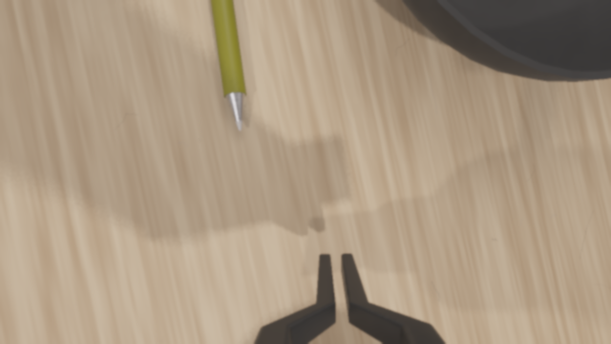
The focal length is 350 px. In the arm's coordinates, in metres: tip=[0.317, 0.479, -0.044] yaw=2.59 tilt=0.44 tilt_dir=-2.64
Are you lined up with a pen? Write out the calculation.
Pen: at (229, 56)
Spot straight below the gripper: (321, 254)
Error right in the image ≈ -0.043 m
Error up in the image ≈ 0.090 m
Image right, in the arm's axes = (cos(yaw), sin(yaw)) = (cos(2.59), sin(2.59)) = (-0.852, 0.524)
Image up, in the arm's axes = (-sin(yaw), cos(yaw)) = (-0.524, -0.852)
Move = error right * image right + error up * image up = -0.043 * (-0.852, 0.524) + 0.090 * (-0.524, -0.852) = (-0.011, -0.099) m
Target = tip + move = (0.317, 0.479) + (-0.011, -0.099) = (0.306, 0.380) m
Distance to move = sqrt((-0.011)^2 + (-0.099)^2) = 0.100 m
Lined up (within 0.02 m)? 0.100 >= 0.02, so no
